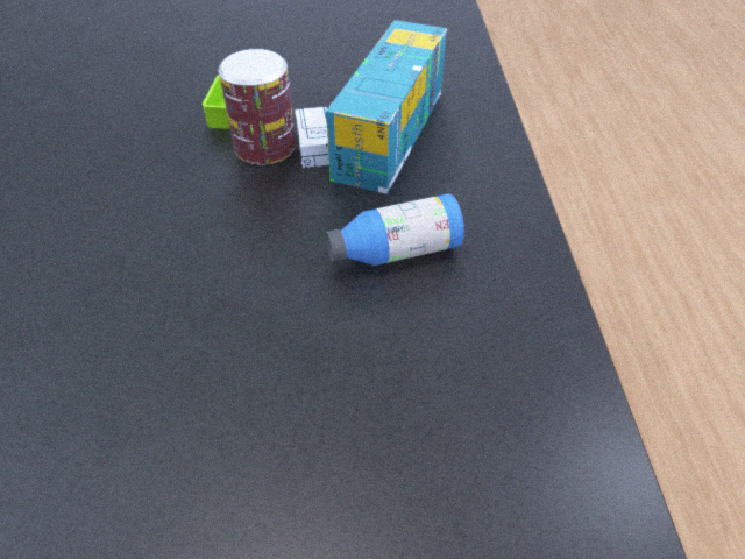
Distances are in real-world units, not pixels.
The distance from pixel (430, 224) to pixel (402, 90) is 6.7 in.
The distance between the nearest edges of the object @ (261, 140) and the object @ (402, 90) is 2.4 in.
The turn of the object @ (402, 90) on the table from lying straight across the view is 70°.
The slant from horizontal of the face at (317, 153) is 90°.
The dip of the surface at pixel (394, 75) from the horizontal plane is 0°.
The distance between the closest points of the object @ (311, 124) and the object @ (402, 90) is 0.2 in.
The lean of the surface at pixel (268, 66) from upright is 90°.
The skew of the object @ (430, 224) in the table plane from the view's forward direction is 73°.
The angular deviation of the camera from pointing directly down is 42°.
